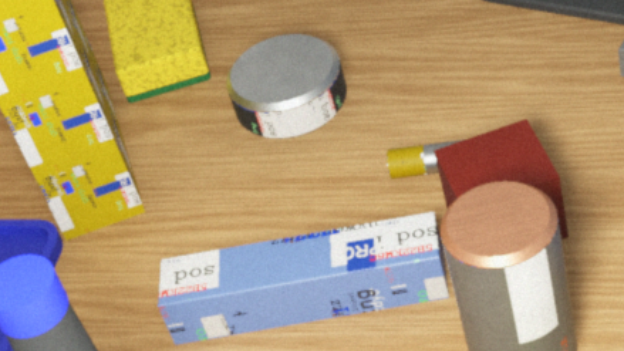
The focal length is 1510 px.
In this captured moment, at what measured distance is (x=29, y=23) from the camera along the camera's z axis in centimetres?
96.3

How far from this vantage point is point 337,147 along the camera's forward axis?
3.578ft

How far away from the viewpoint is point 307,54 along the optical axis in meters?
1.117

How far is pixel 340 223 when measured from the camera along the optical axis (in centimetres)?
103.4

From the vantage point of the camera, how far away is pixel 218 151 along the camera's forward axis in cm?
111.6

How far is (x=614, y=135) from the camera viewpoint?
3.398ft

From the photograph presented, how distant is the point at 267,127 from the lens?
109.9cm

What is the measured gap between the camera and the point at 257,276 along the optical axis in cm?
96.0
